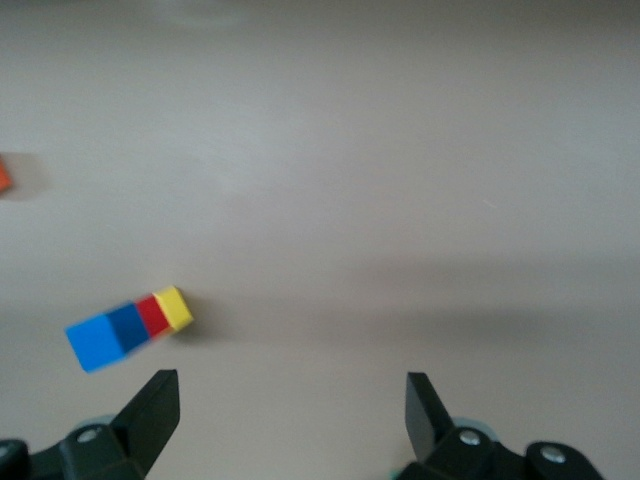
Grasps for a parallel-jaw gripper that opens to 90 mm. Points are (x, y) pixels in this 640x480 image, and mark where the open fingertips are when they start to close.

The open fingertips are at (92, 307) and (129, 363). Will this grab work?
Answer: Yes

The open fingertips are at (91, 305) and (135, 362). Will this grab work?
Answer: Yes

